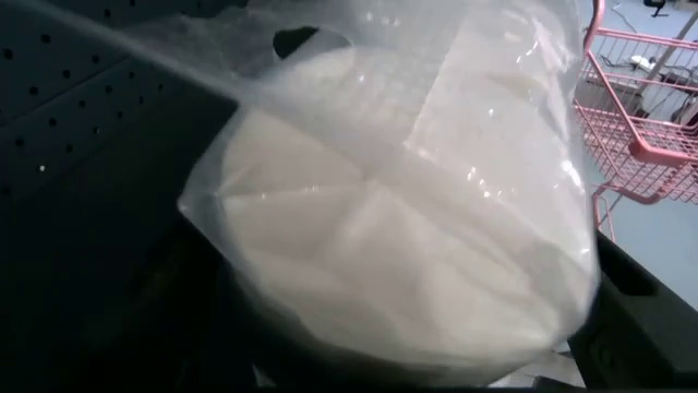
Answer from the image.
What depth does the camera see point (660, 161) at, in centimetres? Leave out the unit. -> 59.4
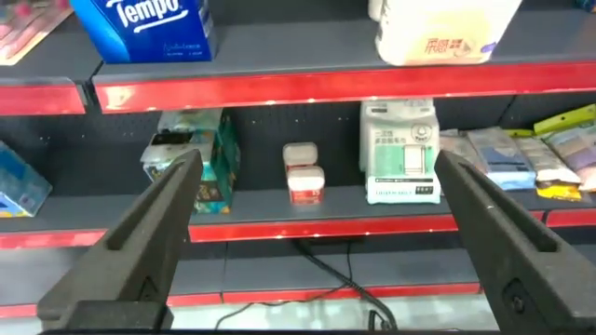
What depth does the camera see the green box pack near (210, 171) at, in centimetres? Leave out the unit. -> 59.7
